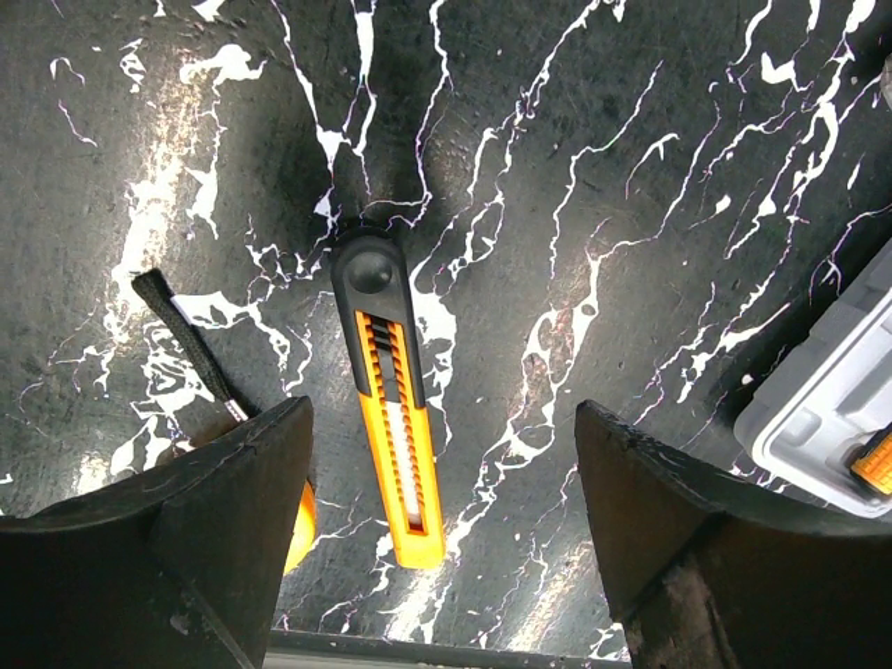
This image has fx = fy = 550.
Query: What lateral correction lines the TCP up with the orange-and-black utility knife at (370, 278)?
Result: 2.4 cm to the left
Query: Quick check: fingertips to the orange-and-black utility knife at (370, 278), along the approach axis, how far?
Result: approximately 4.7 cm
